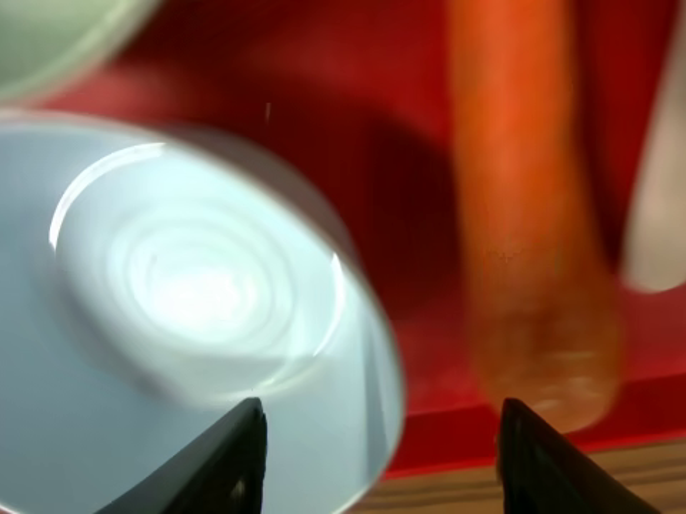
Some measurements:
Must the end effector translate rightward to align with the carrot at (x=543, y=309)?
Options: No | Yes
Yes
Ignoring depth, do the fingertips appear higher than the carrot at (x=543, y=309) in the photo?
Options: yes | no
no
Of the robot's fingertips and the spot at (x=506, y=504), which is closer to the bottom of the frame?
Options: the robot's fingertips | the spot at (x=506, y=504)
the spot at (x=506, y=504)
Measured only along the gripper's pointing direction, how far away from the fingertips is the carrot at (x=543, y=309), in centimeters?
2.0 cm.
